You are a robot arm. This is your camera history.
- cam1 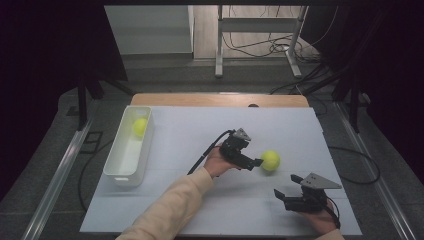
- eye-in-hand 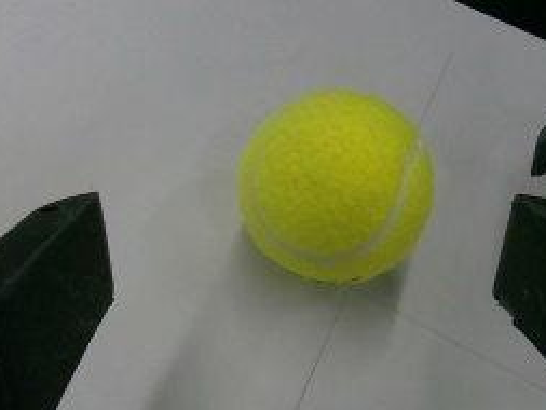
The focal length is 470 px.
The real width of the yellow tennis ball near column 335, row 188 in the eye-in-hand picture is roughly 6.2 centimetres.
